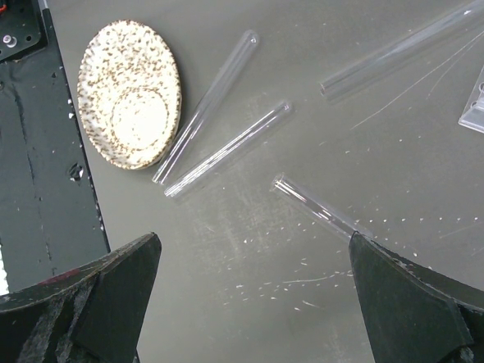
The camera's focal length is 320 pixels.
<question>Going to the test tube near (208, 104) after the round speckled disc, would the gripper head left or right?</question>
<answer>Right.</answer>
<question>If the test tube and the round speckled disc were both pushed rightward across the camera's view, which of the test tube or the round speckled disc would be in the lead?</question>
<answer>The test tube.</answer>
